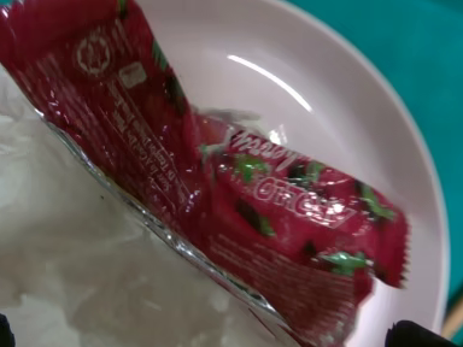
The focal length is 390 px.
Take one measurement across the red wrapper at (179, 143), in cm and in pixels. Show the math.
Physical size: about 12.2 cm
Opposite edges: (5, 6), (369, 293)
Apparent size = sqrt((369 - 5)^2 + (293 - 6)^2) = 464 px
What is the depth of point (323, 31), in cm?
11.5
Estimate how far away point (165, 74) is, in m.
0.093
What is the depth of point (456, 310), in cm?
15.2
